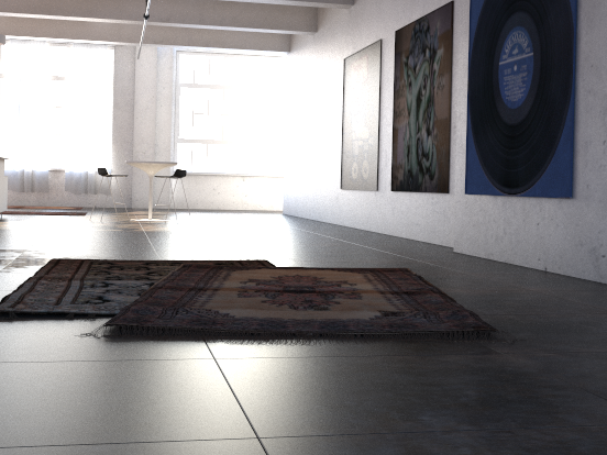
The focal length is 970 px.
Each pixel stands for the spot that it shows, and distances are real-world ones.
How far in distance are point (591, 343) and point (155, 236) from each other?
775 cm

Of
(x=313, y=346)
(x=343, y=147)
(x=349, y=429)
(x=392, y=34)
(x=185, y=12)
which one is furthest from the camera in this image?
(x=185, y=12)

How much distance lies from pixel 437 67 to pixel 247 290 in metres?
6.24

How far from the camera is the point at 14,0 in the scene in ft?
55.5

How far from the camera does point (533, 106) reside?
784 cm

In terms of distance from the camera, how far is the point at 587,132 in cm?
694

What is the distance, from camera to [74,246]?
9.25 metres

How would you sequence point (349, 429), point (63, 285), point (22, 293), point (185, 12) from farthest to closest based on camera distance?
point (185, 12) > point (63, 285) > point (22, 293) > point (349, 429)

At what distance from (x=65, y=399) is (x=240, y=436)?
65 centimetres

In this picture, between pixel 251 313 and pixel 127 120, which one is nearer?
pixel 251 313

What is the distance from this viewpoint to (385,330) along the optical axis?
4.14 m

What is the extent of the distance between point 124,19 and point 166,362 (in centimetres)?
1467

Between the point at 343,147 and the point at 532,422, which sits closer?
the point at 532,422

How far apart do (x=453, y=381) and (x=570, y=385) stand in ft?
1.24

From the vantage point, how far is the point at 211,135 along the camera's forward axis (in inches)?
925

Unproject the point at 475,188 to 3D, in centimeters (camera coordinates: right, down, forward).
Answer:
(163, -37, 913)

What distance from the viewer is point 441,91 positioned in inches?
427

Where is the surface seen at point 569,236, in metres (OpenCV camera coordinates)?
(1.99, 0.07, 7.23)

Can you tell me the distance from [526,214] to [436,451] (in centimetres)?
590

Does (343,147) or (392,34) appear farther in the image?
(343,147)

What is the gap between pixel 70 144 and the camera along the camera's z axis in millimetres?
22509

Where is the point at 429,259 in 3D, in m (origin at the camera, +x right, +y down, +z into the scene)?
(1.11, 0.28, 8.54)

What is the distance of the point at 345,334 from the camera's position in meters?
4.14
